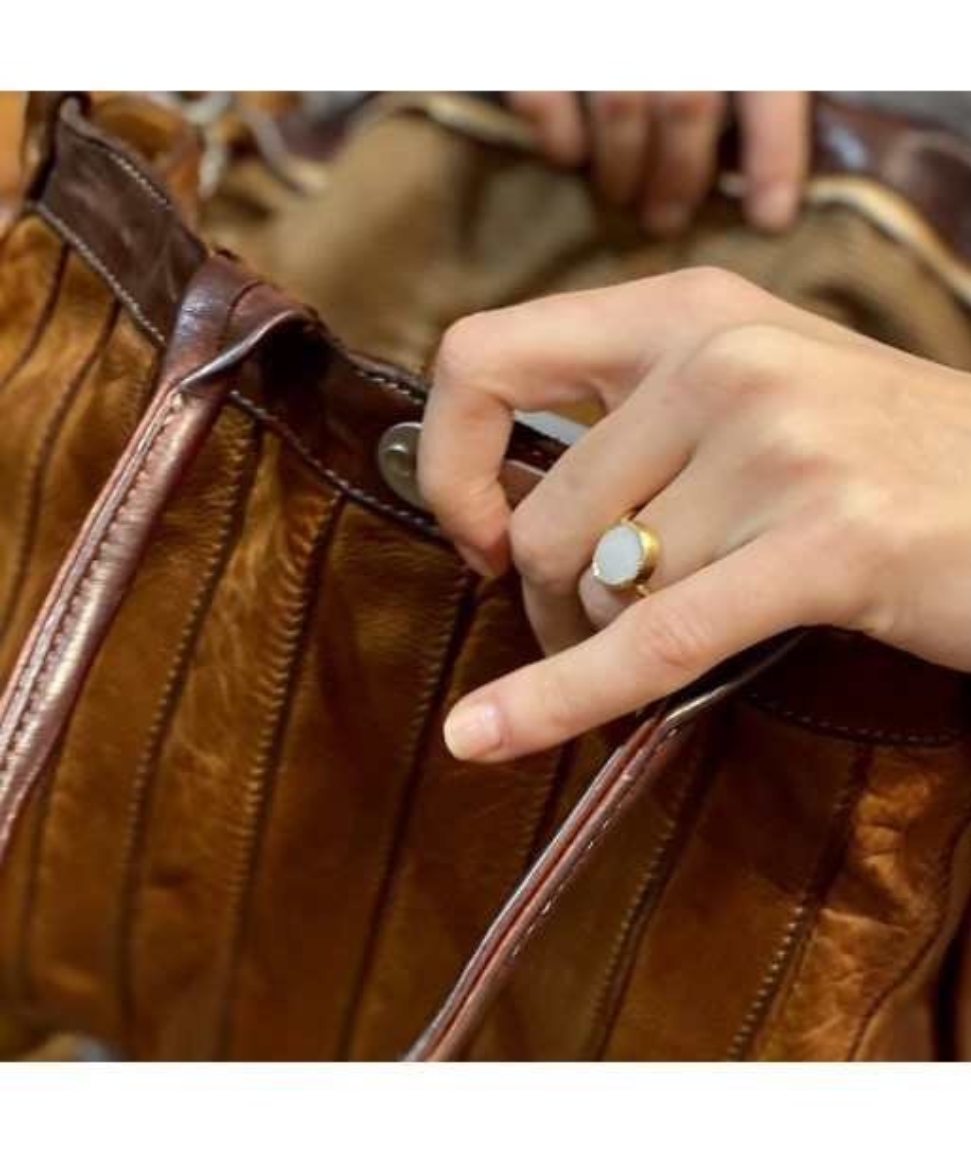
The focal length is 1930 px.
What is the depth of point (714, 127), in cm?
48.8
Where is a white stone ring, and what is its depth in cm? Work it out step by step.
Position in the image: (625, 555)
Edges: (619, 587), (633, 514)
Apparent span = √((633 − 619)² + (587 − 514)²) = 74 px
Real span ≈ 1.4 cm
Depth = focal length × real span ÷ apparent span = 1930 × 1.4 ÷ 74 = 36.5 cm
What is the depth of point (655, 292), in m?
0.366
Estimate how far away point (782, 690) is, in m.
0.375
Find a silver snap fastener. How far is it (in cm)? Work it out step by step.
Position in the image: (402, 461)
Edges: (396, 425), (411, 504)
Apparent span = √((411 − 396)² + (504 − 425)²) = 80 px
Real span ≈ 1.6 cm
Depth = focal length × real span ÷ apparent span = 1930 × 1.6 ÷ 80 = 38.6 cm
